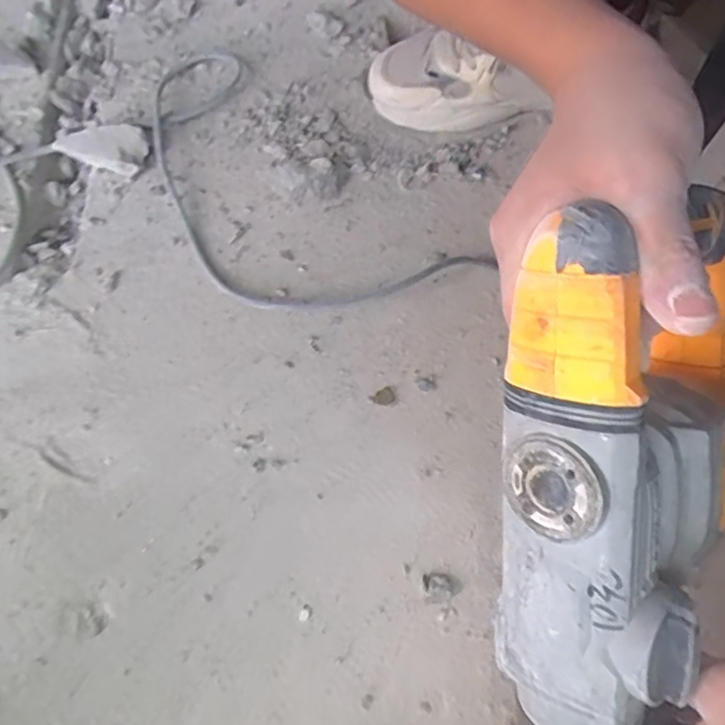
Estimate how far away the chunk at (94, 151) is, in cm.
61.8
